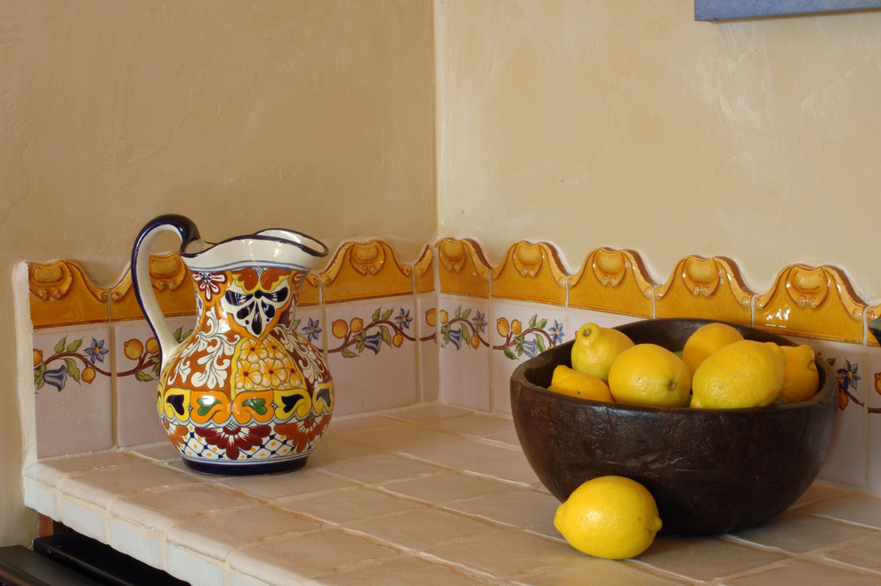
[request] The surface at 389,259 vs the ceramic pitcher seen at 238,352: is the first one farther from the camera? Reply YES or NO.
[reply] YES
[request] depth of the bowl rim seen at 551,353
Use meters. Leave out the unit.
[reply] 1.43
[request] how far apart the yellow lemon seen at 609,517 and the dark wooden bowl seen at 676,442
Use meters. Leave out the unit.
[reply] 0.08
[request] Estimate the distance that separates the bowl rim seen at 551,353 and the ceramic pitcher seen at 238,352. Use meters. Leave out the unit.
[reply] 0.30
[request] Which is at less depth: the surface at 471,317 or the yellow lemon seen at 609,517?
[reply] yellow lemon seen at 609,517
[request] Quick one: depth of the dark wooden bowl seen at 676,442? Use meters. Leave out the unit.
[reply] 1.23
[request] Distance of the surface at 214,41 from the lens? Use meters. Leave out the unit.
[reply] 1.62
